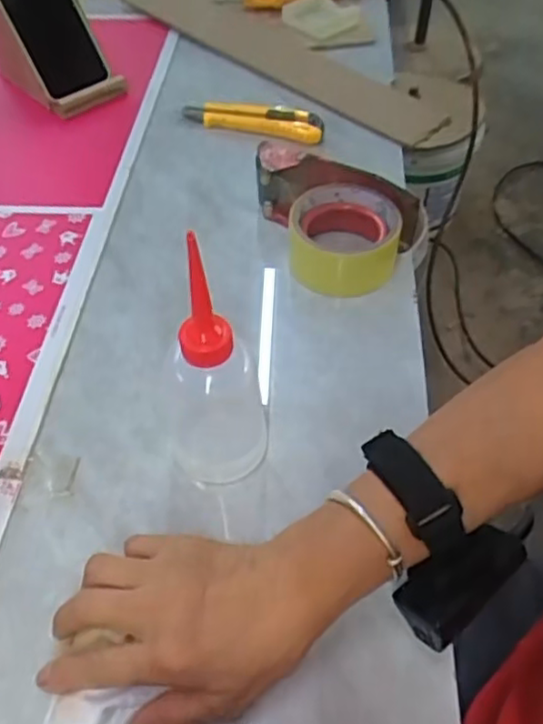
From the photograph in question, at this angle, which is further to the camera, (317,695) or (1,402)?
(1,402)

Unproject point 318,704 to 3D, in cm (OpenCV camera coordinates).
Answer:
(2.4, 17.8, 35.4)

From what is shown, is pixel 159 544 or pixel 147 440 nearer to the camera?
pixel 159 544

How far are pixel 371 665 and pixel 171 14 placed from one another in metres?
0.90

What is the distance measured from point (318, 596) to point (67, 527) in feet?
0.58

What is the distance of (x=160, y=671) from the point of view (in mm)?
318

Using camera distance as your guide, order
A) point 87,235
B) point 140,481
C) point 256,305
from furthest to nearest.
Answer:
point 87,235
point 256,305
point 140,481

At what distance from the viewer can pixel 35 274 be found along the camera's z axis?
0.56m

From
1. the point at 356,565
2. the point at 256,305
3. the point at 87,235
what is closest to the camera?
the point at 356,565

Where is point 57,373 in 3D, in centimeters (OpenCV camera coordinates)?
(-16.1, 0.8, 50.1)

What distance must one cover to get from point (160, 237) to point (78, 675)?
0.38m

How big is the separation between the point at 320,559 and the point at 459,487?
0.252 feet

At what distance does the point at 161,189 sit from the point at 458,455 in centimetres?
42.7

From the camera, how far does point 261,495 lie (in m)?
0.43

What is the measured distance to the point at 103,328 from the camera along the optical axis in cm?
52.3

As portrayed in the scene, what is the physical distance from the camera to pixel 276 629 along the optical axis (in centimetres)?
32.2

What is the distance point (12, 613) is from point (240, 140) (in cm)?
50.5

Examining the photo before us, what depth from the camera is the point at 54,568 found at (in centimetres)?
40.3

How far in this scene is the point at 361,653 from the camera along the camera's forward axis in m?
0.36

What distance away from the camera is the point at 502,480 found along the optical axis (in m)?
0.33

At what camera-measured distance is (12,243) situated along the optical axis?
593mm

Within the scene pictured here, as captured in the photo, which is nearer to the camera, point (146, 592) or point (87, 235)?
point (146, 592)

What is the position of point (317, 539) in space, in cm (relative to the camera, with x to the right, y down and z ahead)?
(2.3, 8.8, 33.6)
